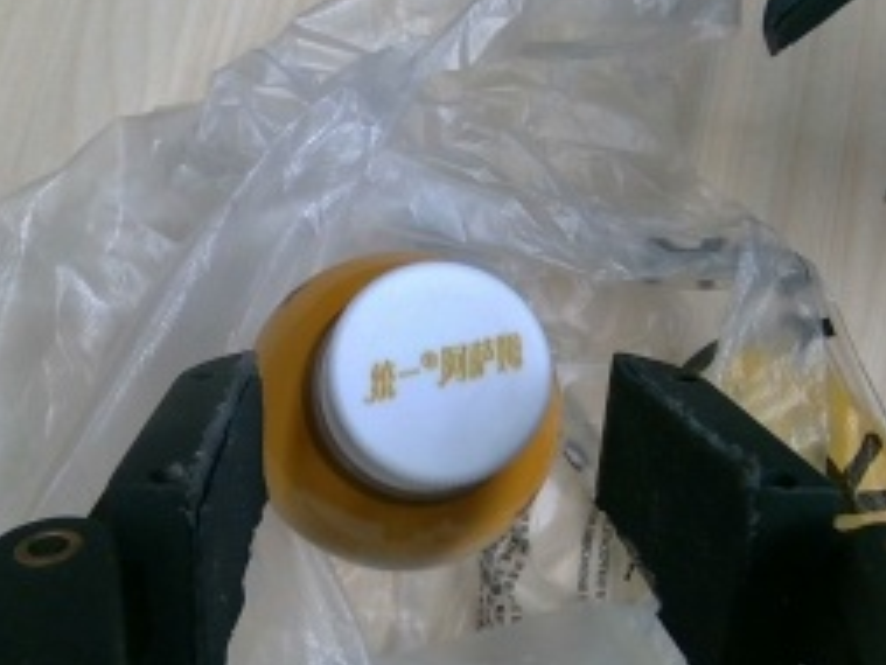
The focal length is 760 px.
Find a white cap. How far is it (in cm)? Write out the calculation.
Pixel: (435, 362)
Opposite edges: (348, 463), (516, 295)
Span in pixels = √((516 − 348)² + (463 − 295)²) = 238 px
Physical span ≈ 2.7 cm
Depth = focal length × physical span ÷ span in pixels = 760 × 2.7 ÷ 238 = 8.6 cm
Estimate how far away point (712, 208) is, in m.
0.23
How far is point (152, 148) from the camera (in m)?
0.23
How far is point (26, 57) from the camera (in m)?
0.28
